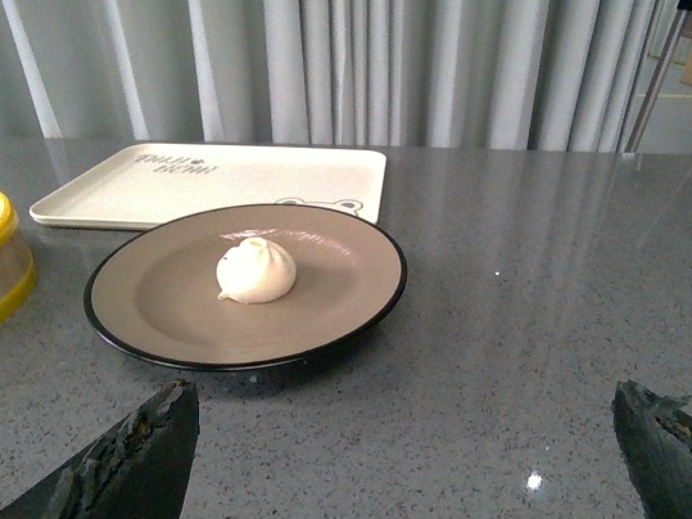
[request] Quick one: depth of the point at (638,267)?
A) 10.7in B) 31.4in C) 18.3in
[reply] C
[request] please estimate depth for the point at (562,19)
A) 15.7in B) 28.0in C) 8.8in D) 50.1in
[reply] B
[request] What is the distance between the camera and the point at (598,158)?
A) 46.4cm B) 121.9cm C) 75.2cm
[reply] C
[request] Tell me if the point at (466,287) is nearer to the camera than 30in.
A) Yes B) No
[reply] A
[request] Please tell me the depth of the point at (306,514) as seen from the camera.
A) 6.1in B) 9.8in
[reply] B
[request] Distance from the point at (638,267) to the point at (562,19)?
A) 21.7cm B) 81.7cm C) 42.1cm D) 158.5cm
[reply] C
